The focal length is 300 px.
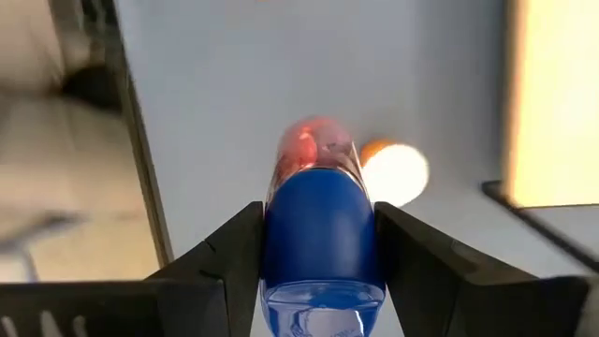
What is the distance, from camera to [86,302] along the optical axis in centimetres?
3.3

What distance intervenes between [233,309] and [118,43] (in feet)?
0.982

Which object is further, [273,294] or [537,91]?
[537,91]

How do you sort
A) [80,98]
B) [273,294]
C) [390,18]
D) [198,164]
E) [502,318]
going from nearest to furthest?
[502,318] < [273,294] < [390,18] < [198,164] < [80,98]

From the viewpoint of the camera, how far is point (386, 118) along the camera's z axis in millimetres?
291

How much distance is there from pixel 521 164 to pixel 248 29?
0.263m

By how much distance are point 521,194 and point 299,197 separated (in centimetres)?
23.9

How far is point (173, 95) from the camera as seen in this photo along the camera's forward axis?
31.2 centimetres

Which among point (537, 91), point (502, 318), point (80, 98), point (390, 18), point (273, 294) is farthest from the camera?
point (80, 98)

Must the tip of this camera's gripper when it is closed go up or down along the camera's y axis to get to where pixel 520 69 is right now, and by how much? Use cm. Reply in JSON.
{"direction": "up", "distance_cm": 9.1}

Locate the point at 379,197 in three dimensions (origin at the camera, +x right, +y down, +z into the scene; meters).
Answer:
(0.062, 0.023, 0.233)

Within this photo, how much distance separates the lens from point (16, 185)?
0.648 meters

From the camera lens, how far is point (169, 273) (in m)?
0.060

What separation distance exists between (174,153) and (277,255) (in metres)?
0.280

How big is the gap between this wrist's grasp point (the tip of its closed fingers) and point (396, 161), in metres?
0.136

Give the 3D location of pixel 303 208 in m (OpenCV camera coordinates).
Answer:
(0.002, 0.012, 0.089)

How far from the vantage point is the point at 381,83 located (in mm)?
285

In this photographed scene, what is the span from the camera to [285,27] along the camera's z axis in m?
0.283

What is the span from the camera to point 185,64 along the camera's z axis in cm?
30.2

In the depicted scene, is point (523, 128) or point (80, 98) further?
point (80, 98)

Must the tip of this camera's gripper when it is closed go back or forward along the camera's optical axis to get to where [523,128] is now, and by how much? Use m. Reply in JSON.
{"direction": "forward", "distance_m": 0.124}

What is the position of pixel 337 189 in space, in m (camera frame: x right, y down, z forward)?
(0.012, 0.007, 0.093)

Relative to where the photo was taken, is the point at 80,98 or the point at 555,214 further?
the point at 80,98

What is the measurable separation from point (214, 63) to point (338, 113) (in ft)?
0.430

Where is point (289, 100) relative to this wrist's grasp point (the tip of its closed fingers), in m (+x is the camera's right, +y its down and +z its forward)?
(-0.019, -0.084, 0.191)

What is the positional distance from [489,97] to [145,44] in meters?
0.332

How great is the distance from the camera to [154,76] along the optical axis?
309mm
